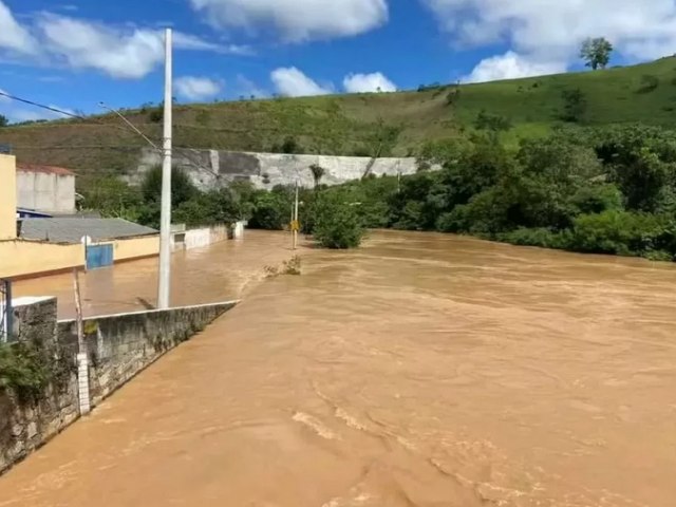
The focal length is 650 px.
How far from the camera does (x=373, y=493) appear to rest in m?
6.80

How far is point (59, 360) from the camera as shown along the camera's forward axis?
26.4 ft

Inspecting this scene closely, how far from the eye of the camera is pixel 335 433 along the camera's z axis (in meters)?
8.47

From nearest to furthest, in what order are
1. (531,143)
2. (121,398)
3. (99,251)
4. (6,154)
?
(121,398), (6,154), (99,251), (531,143)

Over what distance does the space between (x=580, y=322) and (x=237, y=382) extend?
9.93m

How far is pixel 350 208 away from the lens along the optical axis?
4188 centimetres

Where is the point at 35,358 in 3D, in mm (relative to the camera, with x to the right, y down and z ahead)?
(-3481, 1209, 7453)

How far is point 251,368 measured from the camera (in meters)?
11.4

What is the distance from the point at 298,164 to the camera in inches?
2911

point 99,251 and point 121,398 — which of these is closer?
point 121,398

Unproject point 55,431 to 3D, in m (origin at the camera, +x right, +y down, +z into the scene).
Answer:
(-3.43, 2.16, 7.87)

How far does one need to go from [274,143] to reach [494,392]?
7176cm

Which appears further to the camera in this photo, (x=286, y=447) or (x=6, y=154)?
(x=6, y=154)

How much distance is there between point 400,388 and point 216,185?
60.6 meters

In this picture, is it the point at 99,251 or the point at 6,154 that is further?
the point at 99,251

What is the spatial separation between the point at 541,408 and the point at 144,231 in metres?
23.2

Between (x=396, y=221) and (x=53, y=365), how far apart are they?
56.0 m

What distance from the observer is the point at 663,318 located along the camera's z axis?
693 inches

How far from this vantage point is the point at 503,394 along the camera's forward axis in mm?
10219

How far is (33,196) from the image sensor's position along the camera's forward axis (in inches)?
1417

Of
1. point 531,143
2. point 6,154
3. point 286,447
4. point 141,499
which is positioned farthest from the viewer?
point 531,143

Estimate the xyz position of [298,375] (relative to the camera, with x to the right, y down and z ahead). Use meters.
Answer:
(-0.67, 2.08, 11.03)

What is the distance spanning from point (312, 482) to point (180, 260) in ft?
75.7
